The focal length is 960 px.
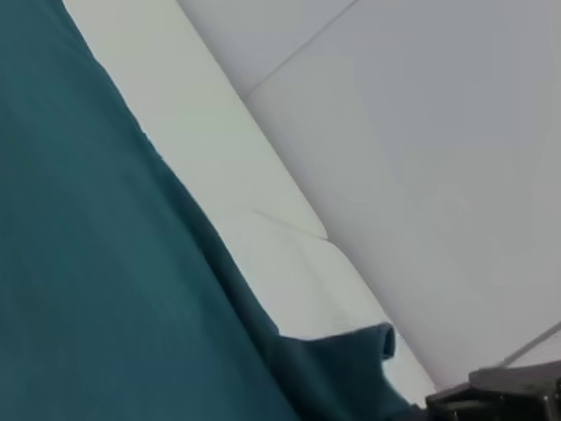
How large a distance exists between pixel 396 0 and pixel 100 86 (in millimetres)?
408

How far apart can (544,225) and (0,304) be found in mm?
598

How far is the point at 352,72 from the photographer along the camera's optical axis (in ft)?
3.238

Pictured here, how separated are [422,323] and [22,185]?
1.730ft

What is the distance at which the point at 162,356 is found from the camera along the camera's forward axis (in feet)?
1.592

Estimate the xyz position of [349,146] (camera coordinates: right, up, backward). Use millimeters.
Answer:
(69, 65, -980)

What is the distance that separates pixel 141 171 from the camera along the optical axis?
2.067 ft

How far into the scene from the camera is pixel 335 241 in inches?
38.29

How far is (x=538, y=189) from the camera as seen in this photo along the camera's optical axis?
88.8cm

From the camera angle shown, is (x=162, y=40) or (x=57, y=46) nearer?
(x=57, y=46)

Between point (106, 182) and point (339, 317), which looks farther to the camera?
point (339, 317)

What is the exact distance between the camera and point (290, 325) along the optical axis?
68.2cm

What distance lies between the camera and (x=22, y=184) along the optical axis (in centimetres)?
48.0

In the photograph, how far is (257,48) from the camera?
3.424ft

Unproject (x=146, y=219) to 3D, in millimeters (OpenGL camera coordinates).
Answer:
(-81, -6, -585)

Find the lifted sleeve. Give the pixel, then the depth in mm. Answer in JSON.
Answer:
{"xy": [343, 372], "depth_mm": 574}

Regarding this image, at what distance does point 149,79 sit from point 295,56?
0.263m

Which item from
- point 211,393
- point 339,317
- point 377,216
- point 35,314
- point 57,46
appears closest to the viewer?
point 35,314
